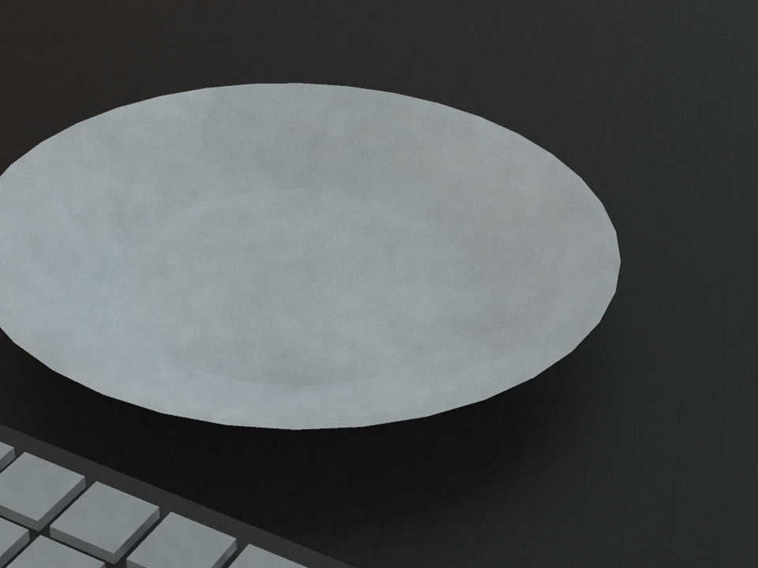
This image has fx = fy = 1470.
[request] Give me the range from the camera to point (74, 189). Give it in mm.
[reply] 420 millimetres.
[request] Give me the range from the camera to the plate near (299, 255). Give it in mm.
[reply] 416 millimetres.
[request] Give me the range from the camera to point (103, 100). Give it in mm.
[reply] 499 millimetres.
[request] Give me the range from the camera to point (593, 310). Give it in mm.
[reply] 369 millimetres.
[request] Give me the range from the camera to point (288, 144). Give it in mm.
[reply] 455 millimetres.
[request] Give me the range from the camera to point (204, 340). Give it in mm.
[reply] 380 millimetres.
